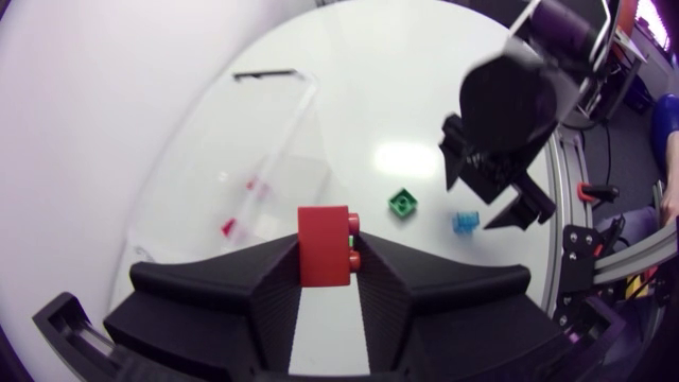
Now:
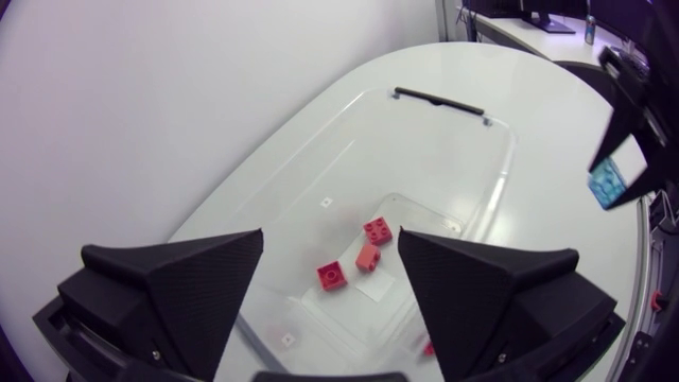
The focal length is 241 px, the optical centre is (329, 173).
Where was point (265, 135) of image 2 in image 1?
[174, 136]
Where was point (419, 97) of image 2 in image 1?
[248, 75]
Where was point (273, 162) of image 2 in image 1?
[183, 157]
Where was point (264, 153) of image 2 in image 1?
[175, 151]
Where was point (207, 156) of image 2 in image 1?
[132, 169]
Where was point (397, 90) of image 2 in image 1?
[234, 75]
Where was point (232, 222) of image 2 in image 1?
[143, 203]
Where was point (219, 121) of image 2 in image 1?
[133, 137]
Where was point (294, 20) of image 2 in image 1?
[175, 31]
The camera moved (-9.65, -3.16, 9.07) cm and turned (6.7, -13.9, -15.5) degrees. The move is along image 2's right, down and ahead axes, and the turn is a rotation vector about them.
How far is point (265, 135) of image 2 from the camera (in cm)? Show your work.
Match in image 1: (174, 136)
Lens distortion: too large to triangulate
Depth by eye ≈ 59.8 cm
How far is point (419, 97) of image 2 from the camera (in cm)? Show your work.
Match in image 1: (248, 75)
Lens distortion: too large to triangulate
Depth by eye ≈ 23.6 cm
